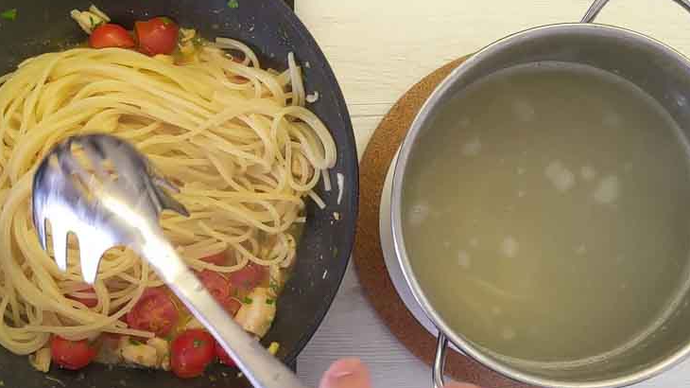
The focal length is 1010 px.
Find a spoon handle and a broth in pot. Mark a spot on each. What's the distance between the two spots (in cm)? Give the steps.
Spoon handle: at (250, 353), depth ≈ 47.2 cm
Broth in pot: at (554, 214), depth ≈ 55.0 cm
Offset across the image ≈ 17.4 cm
Depth offset = 55.0 − 47.2 = 7.8 cm
Distance = √(offset across the image² + depth offset²) = √(17.4² + 7.8²) = 19.1 cm
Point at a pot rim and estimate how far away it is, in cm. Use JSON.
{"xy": [630, 375], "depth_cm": 50.5}
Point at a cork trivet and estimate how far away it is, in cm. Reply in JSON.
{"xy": [375, 255], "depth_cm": 63.4}
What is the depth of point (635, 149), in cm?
55.0
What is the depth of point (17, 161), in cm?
62.7
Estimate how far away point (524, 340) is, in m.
0.550
